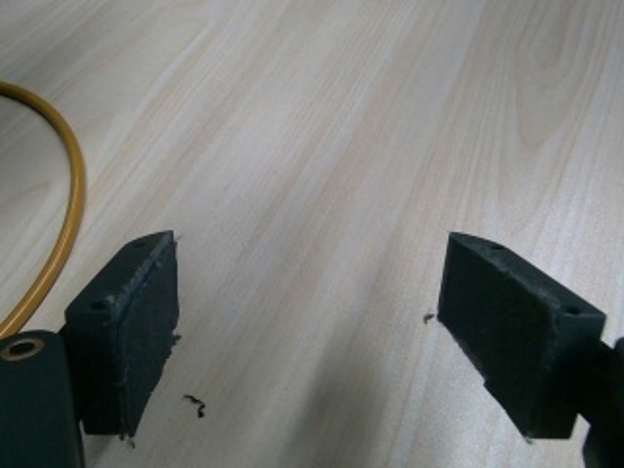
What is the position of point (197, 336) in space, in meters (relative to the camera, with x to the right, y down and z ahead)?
(-0.037, 0.033, 0.135)

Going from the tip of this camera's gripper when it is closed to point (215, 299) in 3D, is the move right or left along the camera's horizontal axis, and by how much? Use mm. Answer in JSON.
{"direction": "left", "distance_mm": 32}

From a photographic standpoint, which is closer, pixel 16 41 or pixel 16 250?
pixel 16 250

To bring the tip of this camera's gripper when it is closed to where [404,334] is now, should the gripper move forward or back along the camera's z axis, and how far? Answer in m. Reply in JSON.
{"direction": "forward", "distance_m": 0.025}

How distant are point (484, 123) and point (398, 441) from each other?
0.131m

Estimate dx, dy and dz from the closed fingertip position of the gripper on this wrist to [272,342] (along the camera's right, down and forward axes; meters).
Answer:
(-0.012, 0.027, 0.022)

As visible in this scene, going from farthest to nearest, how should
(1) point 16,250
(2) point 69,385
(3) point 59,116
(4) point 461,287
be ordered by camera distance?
(3) point 59,116, (1) point 16,250, (4) point 461,287, (2) point 69,385

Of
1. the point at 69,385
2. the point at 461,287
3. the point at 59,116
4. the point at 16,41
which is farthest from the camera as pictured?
the point at 16,41

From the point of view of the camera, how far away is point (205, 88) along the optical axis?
7.44 inches

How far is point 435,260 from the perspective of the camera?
0.500 ft

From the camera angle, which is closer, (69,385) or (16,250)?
(69,385)

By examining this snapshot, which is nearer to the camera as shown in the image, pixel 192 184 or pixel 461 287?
pixel 461 287

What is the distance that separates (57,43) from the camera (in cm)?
20.1

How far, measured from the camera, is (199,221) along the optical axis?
15.6 centimetres

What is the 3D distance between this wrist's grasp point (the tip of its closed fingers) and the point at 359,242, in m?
0.044

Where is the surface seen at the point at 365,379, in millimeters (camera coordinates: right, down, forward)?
(16, 45, 132)

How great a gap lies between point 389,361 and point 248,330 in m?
0.045

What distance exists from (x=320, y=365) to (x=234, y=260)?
0.153 feet

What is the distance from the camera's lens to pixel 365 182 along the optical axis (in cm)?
16.7

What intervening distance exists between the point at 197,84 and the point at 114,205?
0.071 metres

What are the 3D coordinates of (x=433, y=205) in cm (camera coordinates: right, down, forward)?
(4.5, -1.1, 16.3)

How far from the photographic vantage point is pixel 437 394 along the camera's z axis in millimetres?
130

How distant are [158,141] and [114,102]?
0.034m

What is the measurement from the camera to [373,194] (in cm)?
16.5

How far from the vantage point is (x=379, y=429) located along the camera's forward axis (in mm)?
125

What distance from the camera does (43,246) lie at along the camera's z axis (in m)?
0.147

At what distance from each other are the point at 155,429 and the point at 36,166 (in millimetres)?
117
